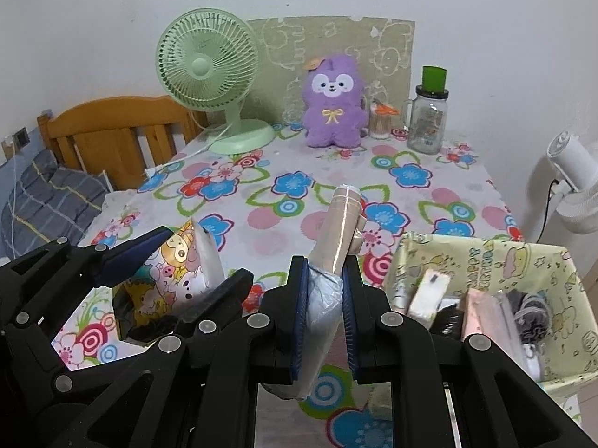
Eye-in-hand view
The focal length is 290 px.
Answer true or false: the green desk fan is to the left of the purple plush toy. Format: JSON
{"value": "true"}
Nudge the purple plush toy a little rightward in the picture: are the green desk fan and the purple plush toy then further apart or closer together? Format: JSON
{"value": "further apart"}
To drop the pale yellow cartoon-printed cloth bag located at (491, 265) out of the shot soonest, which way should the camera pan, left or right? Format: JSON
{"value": "left"}
